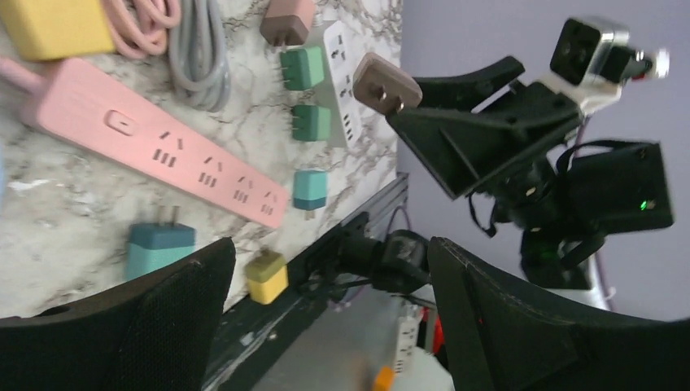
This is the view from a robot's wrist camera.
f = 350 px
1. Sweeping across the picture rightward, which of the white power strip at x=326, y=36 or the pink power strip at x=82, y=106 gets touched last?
the white power strip
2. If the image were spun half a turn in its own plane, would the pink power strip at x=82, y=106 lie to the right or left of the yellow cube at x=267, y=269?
right
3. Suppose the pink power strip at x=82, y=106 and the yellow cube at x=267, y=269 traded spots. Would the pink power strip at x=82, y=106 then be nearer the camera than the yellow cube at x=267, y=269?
no
